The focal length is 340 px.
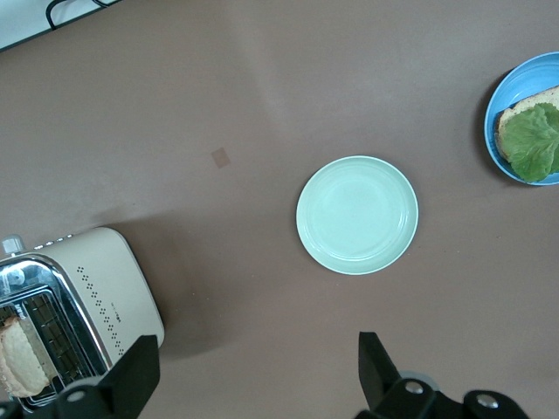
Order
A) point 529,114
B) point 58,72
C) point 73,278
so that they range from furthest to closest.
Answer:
1. point 58,72
2. point 529,114
3. point 73,278

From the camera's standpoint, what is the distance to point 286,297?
612 millimetres

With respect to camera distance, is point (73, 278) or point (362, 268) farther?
point (362, 268)

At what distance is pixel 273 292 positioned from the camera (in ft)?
2.01

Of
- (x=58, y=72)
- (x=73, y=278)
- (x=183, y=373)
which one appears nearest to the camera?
(x=73, y=278)

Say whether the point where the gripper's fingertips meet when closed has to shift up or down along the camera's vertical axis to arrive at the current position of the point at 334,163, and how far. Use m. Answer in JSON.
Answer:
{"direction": "up", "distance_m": 0.143}

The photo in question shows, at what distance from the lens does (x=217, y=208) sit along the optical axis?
58.8cm

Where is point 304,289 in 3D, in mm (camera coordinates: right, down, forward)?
(40, 137, 608)

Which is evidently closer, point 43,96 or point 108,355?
point 108,355

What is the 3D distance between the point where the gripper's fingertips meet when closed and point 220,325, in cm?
49.8

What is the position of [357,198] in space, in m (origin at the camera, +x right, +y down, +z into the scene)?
(0.126, -0.024, 0.566)

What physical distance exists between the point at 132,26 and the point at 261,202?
35.2 cm

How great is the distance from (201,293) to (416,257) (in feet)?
1.28

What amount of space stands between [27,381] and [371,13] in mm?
702

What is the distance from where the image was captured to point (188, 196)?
23.09 inches

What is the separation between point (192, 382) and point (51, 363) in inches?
10.80

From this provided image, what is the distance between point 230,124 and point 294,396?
0.52 m

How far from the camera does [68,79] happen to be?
56.0cm

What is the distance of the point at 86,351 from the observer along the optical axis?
1.463 feet

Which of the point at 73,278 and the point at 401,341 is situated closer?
the point at 73,278

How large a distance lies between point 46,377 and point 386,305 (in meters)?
0.53

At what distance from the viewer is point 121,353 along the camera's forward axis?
0.48m

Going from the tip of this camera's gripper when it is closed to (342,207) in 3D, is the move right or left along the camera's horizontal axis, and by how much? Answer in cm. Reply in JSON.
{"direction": "right", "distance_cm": 11.2}

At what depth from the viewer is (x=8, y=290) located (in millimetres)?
429

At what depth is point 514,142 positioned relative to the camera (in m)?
0.52

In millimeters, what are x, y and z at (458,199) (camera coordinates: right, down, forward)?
(296, -23, 565)

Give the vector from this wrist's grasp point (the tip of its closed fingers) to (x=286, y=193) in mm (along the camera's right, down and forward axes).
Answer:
(18, -96, 413)
